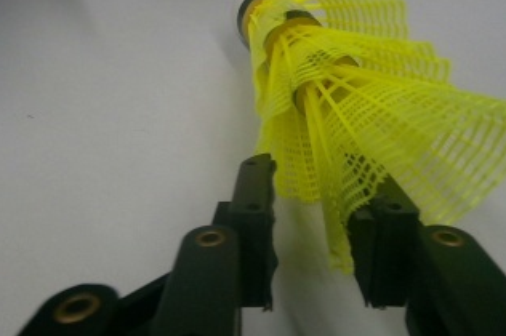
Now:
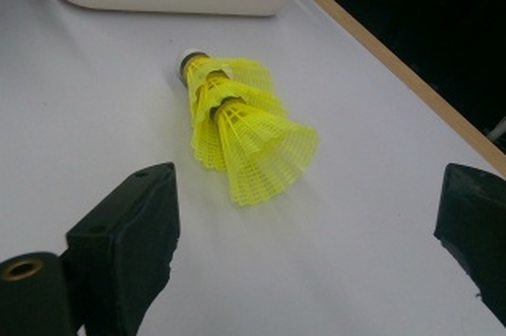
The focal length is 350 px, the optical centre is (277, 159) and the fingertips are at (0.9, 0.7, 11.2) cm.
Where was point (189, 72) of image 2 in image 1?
[251, 24]
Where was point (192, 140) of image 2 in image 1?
[262, 143]
